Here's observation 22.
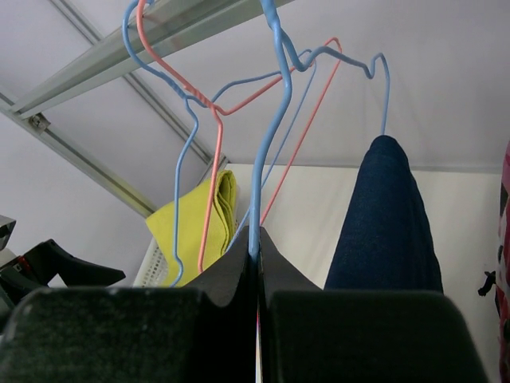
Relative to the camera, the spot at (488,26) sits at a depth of 14.9 inches.
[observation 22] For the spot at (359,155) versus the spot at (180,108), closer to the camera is the spot at (359,155).
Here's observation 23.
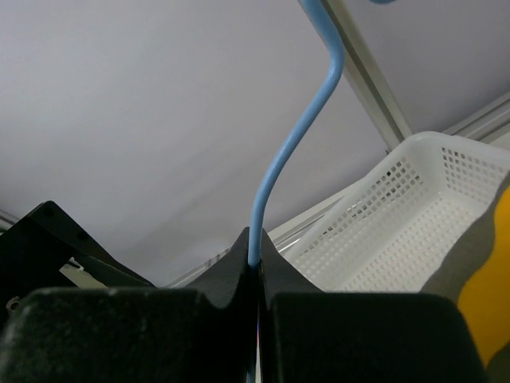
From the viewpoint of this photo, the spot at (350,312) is 1.3 inches away.
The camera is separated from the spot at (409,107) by 22.0 inches.
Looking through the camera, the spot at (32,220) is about 9.6 inches away.
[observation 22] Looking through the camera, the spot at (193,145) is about 40.5 inches away.
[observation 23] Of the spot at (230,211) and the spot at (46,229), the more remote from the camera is the spot at (230,211).
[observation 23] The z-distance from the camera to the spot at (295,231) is 24.4 inches.
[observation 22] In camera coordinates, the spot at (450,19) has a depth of 15.4 inches.
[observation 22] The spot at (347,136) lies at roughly 26.1 inches from the camera.
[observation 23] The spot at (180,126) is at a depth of 21.8 inches.
